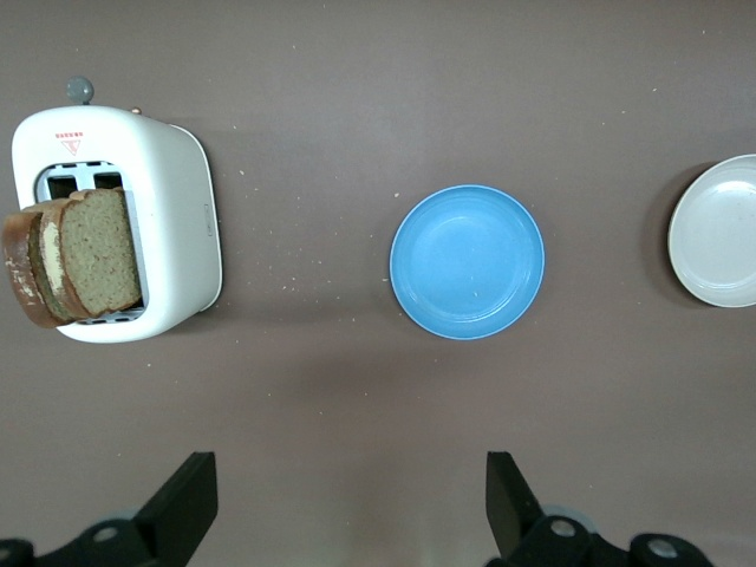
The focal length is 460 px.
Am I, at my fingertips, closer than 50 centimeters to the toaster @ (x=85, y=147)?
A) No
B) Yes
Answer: B) Yes
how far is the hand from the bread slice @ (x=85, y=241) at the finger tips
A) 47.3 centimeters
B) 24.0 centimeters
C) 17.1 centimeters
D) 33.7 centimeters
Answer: D) 33.7 centimeters
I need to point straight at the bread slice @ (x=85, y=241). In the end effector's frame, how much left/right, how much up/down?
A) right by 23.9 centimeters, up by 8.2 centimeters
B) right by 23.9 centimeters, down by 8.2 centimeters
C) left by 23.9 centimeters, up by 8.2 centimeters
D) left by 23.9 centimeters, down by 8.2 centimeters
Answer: C) left by 23.9 centimeters, up by 8.2 centimeters
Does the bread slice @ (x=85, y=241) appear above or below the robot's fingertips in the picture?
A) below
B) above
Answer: B) above
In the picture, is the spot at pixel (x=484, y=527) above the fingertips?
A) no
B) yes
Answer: A) no
